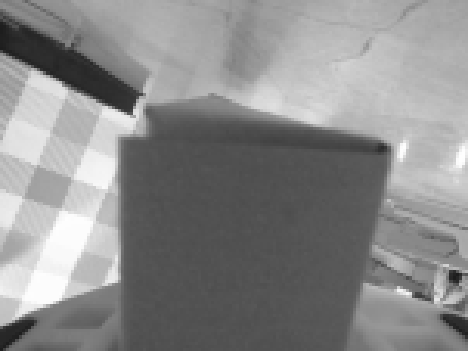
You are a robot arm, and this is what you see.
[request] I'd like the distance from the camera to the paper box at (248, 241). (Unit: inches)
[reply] roughly 2 inches
